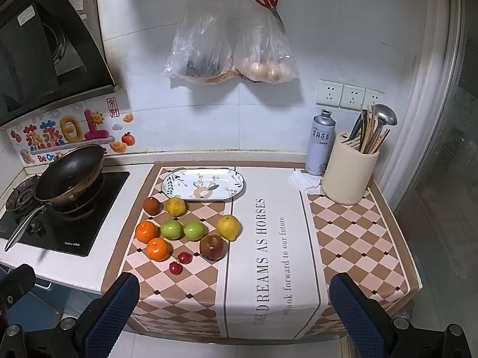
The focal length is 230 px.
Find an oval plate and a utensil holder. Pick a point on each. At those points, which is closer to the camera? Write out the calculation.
Oval plate: at (195, 183), depth ~ 78.5 cm
Utensil holder: at (350, 168), depth ~ 62.2 cm
Comparison: 62.2 < 78.5
Answer: utensil holder
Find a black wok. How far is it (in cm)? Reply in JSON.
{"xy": [68, 176], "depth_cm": 73.0}
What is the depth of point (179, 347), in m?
1.078
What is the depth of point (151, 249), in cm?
56.2
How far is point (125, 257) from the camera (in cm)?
58.3
